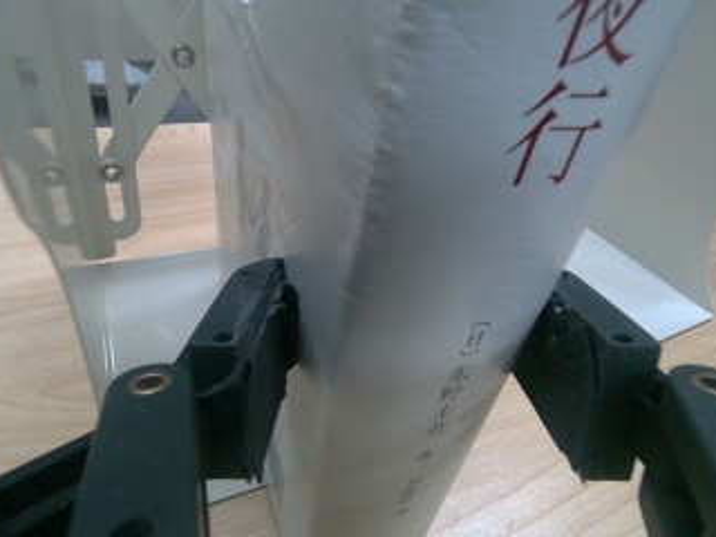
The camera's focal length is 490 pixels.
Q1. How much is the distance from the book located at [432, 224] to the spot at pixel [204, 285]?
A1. 196 mm

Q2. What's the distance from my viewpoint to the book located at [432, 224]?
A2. 60 mm

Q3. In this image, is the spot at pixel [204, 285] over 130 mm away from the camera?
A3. yes

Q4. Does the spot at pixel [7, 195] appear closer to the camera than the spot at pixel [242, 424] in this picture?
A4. no

